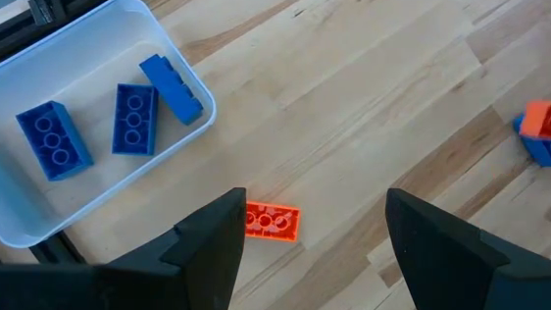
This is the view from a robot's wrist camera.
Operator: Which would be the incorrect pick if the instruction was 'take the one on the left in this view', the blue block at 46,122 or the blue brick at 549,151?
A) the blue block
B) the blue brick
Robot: B
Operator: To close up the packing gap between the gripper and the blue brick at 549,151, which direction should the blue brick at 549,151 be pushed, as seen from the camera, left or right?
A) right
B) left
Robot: B
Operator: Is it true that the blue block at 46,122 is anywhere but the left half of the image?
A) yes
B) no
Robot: B
